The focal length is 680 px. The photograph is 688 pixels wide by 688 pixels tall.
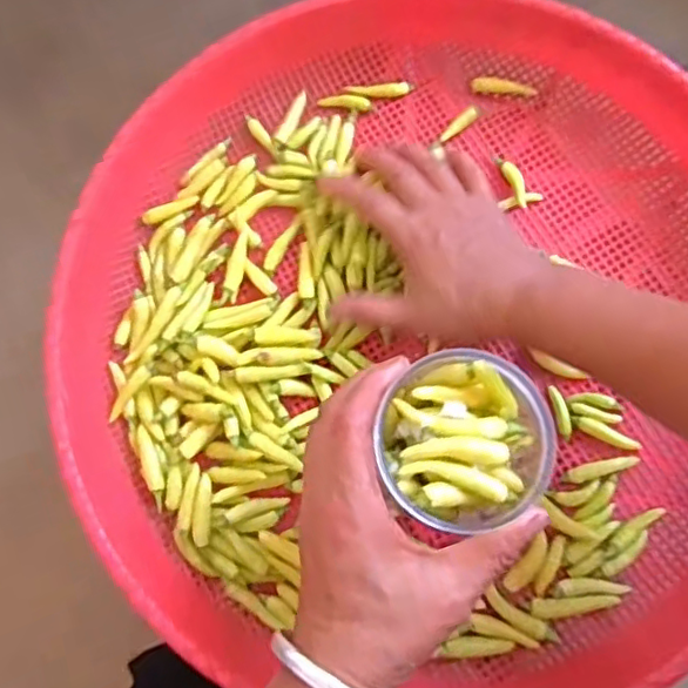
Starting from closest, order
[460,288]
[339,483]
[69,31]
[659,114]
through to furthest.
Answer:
[339,483]
[460,288]
[659,114]
[69,31]

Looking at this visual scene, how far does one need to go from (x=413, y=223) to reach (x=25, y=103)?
73.8 cm

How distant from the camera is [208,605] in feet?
1.39

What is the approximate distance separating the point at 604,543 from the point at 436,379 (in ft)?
0.60

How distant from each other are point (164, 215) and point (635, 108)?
342 mm

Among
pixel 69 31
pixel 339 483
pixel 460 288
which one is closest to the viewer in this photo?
pixel 339 483

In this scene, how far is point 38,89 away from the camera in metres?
0.92

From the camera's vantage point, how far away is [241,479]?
45.7 centimetres

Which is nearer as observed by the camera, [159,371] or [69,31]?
[159,371]

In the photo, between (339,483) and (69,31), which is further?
(69,31)

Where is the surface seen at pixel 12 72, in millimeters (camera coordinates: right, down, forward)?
(-470, -386, 920)

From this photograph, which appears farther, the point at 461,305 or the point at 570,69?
the point at 570,69

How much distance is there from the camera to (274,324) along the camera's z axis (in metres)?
0.46

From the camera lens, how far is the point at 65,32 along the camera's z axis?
95.9 centimetres

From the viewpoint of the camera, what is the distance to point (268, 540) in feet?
1.47

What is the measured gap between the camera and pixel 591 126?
488 millimetres

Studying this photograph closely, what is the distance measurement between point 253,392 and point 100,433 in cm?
10.1

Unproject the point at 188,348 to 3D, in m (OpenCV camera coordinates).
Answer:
(-0.104, 0.001, 0.454)

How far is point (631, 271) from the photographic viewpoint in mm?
474

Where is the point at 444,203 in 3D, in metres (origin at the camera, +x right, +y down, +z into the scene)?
(0.065, -0.094, 0.443)

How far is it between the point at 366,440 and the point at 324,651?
0.09m

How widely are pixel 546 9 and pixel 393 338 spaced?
24.9 cm

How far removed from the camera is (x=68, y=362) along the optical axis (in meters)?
0.44
